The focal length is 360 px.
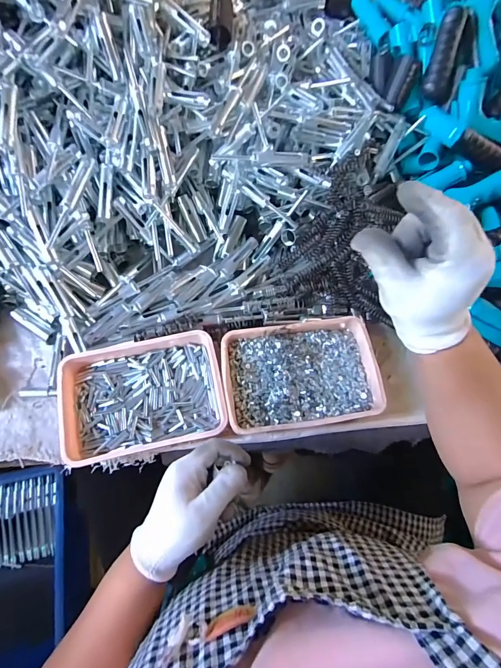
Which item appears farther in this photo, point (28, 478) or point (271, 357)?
point (28, 478)

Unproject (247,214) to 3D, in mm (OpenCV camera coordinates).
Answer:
(-5, -189, 563)

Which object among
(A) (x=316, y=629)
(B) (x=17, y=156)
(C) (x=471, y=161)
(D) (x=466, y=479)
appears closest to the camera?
(A) (x=316, y=629)

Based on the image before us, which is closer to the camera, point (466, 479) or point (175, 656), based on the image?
point (175, 656)

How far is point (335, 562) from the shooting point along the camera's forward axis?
29.6 centimetres

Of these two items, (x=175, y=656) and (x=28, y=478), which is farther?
(x=28, y=478)

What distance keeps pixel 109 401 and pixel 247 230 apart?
32.6 cm

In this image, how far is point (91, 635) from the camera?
319 millimetres

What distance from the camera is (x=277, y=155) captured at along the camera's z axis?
1.635ft

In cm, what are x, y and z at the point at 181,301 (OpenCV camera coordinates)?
(-9.9, -4.6, 51.4)

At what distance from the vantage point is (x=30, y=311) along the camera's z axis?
514mm

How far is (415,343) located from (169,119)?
1.410 ft

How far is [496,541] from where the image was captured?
0.287 meters

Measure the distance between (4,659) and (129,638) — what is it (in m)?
0.539

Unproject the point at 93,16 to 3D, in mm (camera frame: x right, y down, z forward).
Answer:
(-196, -397, 447)

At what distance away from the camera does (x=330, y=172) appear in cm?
51.7

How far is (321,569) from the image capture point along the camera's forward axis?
0.931ft

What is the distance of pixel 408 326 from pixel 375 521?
384mm

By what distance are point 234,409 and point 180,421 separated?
0.242ft

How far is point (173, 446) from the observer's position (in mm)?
459

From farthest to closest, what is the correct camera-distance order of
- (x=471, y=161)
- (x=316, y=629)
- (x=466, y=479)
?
(x=471, y=161)
(x=466, y=479)
(x=316, y=629)

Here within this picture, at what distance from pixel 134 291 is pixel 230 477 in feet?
1.004

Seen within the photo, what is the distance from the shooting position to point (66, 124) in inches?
18.89
